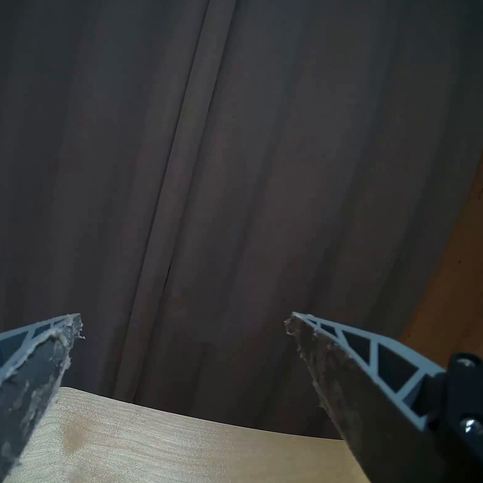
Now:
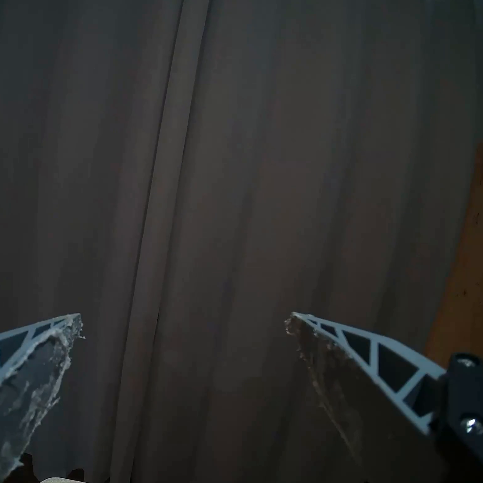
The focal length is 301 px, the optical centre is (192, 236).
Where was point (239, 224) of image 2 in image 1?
[256, 188]
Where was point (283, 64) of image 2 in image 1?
[317, 33]
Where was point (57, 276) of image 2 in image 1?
[77, 221]
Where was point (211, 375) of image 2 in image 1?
[213, 329]
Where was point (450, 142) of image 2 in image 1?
[475, 133]
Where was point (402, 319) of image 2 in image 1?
[404, 301]
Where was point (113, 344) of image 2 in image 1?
[125, 290]
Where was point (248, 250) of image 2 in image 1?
[262, 215]
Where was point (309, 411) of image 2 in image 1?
[302, 376]
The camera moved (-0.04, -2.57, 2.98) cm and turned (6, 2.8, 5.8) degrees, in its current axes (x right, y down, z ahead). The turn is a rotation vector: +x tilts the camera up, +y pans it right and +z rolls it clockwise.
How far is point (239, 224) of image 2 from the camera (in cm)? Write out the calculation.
Same point in image 1: (256, 188)
Lens distortion: small
Corrected for the turn = (256, 188) rotated by (-6, -2.8, -5.8) degrees = (237, 215)
Shift in y = 215 - 224 = -9 px, too small to triangulate
Depth by eye ~ 79.7 cm
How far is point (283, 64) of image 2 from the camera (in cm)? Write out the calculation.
Same point in image 1: (317, 33)
Lens distortion: too large to triangulate
Depth by eye ~ 75.0 cm
